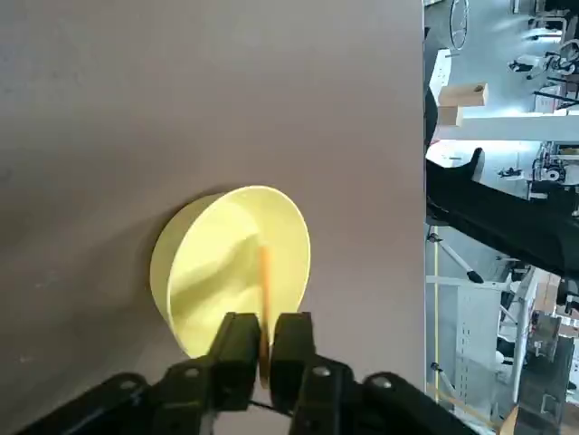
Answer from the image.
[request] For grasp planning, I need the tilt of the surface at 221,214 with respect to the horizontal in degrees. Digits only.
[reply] 7
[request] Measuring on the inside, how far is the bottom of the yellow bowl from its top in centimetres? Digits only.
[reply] 4.4
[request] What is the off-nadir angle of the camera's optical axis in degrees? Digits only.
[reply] 49
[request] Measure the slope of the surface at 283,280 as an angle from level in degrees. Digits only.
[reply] 66
